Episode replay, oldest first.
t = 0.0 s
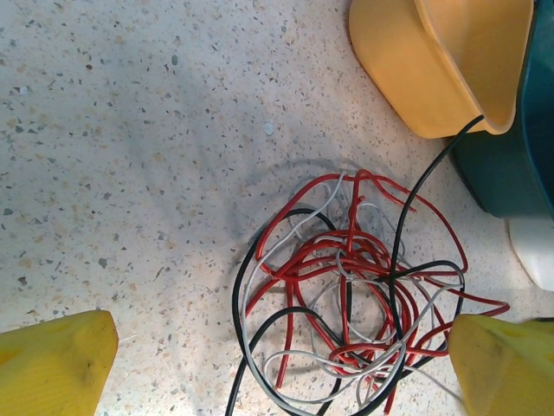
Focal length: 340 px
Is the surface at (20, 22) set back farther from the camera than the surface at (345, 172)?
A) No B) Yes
A)
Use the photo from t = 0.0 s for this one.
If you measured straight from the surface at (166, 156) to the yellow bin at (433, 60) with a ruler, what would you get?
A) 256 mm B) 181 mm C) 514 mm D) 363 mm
B)
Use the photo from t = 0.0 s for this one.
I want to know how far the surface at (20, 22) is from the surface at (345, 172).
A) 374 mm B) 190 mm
B)
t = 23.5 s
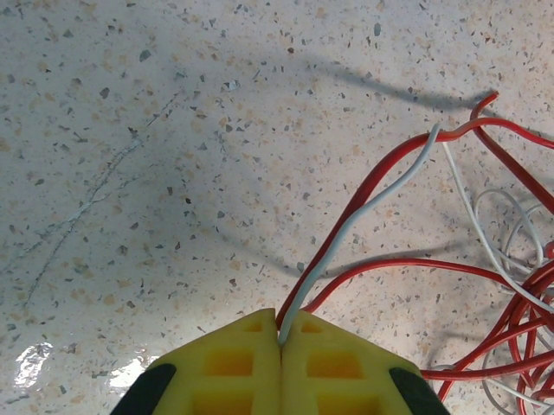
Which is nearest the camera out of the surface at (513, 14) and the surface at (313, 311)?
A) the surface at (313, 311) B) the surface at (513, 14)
A)
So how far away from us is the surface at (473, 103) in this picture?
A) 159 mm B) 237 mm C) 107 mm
A)
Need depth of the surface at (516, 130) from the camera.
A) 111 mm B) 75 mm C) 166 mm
C)
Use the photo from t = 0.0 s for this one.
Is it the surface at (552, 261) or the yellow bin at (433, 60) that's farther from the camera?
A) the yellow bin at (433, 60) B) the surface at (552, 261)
B)
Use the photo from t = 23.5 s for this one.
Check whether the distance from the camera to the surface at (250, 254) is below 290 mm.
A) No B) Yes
B)
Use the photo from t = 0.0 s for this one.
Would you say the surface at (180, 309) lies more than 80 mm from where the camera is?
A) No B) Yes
B)
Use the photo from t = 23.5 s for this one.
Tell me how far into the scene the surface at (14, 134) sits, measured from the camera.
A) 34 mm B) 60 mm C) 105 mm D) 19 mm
C)
